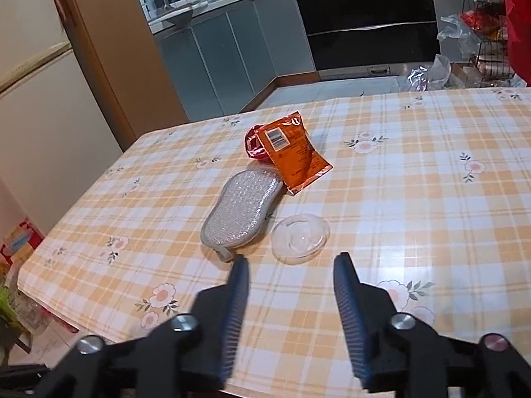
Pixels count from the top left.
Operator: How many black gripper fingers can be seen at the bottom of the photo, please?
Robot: Two gripper fingers.
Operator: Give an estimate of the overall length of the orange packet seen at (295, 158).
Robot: about 0.115 metres
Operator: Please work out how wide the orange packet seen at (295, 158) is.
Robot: about 0.069 metres
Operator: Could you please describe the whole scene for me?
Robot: A table with a checked, floral cloth holds an orange packet with a red one behind it, a grey oval object and a clear round item like a lid or shallow dish. Behind the table are grey-blue cabinets, a dark glossy panel and some plastic bags. A brown panel stands beside a pale wall on the left.
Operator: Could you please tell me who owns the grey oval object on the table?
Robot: Sorry, the photo can't show that.
